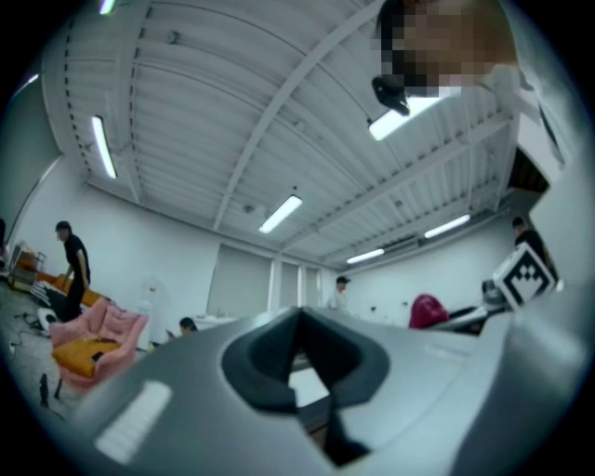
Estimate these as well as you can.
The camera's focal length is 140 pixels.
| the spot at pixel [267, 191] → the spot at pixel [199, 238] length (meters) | 2.0 |
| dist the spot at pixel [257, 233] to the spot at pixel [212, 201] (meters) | 1.4 |
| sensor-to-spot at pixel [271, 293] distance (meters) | 3.4 |
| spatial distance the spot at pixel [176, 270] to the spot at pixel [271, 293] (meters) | 2.3 |
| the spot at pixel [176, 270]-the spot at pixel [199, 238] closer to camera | spot at pixel [176, 270] |
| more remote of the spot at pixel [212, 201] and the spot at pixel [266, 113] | spot at pixel [212, 201] |
